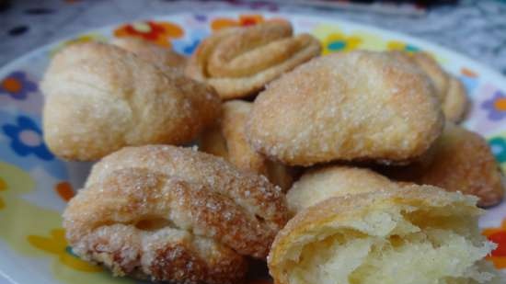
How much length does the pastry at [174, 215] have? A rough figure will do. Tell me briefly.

The longest visible dimension of the pastry at [174, 215] is 65mm.

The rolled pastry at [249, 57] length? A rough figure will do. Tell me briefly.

The object referred to as the rolled pastry at [249, 57] is roughly 51mm long.

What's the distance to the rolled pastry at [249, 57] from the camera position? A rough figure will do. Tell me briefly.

The distance between the lens and the rolled pastry at [249, 57] is 335mm.

